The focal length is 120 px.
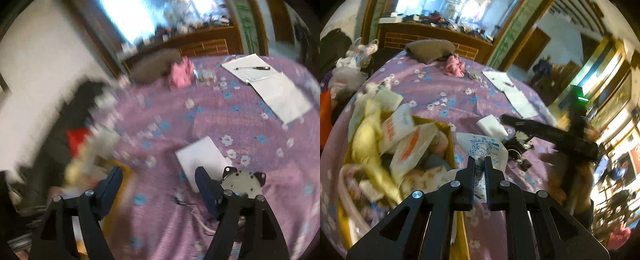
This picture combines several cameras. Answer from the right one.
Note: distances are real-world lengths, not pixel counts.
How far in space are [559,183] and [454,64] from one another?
509 millimetres

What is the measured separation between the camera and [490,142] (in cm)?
13.5

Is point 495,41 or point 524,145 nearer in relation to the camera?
point 524,145

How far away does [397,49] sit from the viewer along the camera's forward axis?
80.1cm

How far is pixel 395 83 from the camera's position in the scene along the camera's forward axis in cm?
29.2

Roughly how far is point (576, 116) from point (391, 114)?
284mm

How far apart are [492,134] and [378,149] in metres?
0.253

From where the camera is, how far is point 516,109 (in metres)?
0.491

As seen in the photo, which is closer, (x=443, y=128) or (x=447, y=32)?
(x=443, y=128)

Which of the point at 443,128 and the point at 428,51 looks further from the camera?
the point at 428,51

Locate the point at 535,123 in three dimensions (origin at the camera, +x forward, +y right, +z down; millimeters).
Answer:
(140, 70, -9)

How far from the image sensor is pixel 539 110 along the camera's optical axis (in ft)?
2.030

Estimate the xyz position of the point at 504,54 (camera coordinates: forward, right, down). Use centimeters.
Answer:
(119.5, 30.2, -87.3)

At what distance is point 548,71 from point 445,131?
3.264m

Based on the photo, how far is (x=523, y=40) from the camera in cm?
94.9

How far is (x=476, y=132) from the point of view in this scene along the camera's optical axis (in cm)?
31.5

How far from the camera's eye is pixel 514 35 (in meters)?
0.990

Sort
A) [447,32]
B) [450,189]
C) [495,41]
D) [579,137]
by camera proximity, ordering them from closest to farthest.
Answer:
[450,189] < [579,137] < [447,32] < [495,41]

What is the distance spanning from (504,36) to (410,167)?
1.415 m

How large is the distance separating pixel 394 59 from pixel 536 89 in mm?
3337

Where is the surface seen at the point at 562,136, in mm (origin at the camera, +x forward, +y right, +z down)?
(125, 102, 6)

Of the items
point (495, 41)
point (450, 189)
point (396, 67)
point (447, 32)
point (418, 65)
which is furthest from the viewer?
point (495, 41)

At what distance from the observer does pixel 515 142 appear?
0.292m
